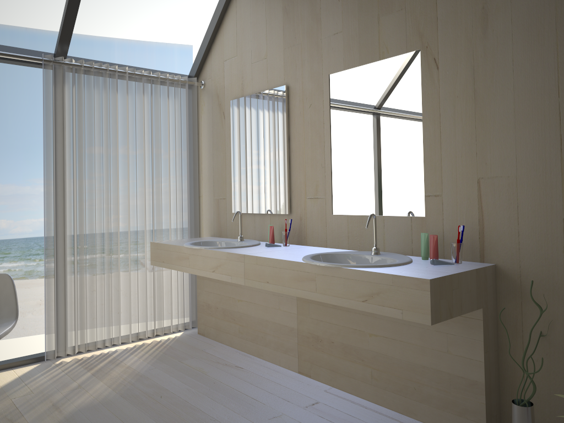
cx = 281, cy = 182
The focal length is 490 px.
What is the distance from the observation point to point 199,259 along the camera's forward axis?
124 inches

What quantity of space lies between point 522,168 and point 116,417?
2286 mm

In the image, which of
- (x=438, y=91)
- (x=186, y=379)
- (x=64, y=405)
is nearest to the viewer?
(x=438, y=91)

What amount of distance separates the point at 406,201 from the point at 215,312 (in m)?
1.87

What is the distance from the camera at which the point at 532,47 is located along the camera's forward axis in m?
2.09

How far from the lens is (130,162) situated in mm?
3714

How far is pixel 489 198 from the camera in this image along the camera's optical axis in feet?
7.33

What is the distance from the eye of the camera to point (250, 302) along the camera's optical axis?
339cm

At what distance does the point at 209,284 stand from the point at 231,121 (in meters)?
1.28

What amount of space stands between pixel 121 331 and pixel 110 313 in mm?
200

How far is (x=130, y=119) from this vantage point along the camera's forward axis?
3.72 m

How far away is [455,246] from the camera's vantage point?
223 centimetres

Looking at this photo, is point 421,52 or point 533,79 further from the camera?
point 421,52

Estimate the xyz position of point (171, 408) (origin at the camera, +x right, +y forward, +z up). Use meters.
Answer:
(-0.58, 2.55, -1.19)

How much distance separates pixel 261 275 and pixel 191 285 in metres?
1.56

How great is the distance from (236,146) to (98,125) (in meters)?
1.01

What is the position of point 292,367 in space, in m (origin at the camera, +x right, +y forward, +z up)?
(0.07, 3.06, -1.16)

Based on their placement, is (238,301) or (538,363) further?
(238,301)

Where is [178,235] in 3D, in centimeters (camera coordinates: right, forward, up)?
(-84, 396, -43)

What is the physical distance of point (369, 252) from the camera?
264 centimetres

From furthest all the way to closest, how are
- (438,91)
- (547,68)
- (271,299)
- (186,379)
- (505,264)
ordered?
(271,299), (186,379), (438,91), (505,264), (547,68)

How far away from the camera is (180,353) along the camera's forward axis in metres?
3.46

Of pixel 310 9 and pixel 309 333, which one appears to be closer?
pixel 309 333
